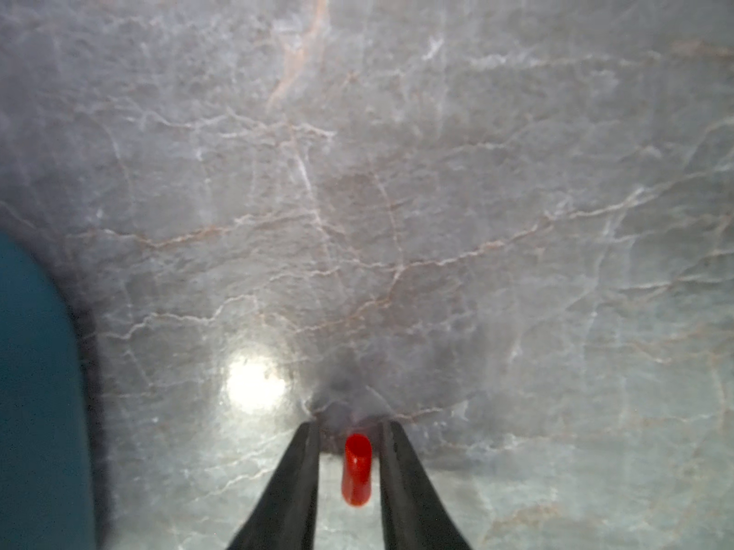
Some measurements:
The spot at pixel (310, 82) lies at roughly eight centimetres from the camera.
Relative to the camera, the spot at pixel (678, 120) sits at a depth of eight centimetres.
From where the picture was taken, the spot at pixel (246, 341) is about nine centimetres away.
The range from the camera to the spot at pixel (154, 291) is nine centimetres.
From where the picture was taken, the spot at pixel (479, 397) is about nine centimetres away.
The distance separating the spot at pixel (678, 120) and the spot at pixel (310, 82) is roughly nine centimetres.
